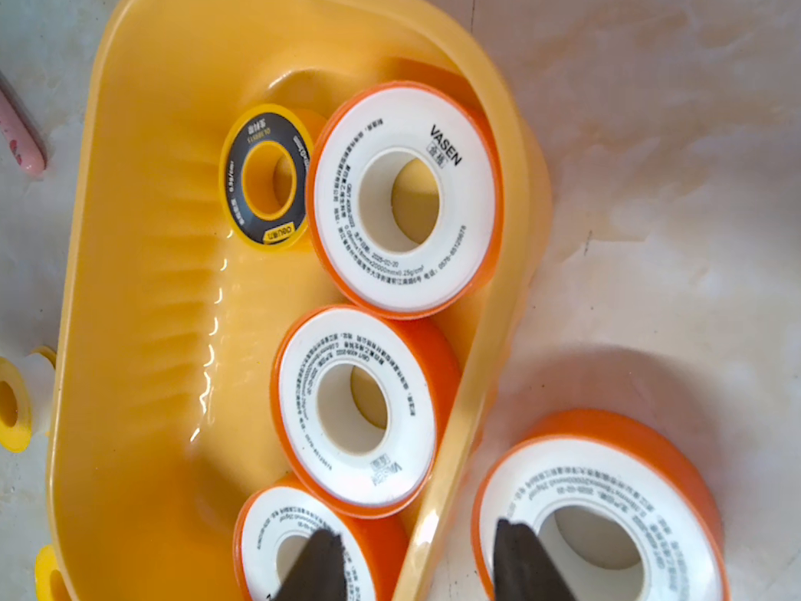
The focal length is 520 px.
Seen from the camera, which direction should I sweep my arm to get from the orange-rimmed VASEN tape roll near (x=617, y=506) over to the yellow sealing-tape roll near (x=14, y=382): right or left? left
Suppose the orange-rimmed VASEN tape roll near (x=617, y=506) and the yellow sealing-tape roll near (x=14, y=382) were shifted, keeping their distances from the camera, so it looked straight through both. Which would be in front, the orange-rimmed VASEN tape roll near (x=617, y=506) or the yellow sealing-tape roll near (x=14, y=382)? the orange-rimmed VASEN tape roll
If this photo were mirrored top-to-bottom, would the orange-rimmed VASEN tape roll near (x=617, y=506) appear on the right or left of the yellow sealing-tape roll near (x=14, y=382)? right
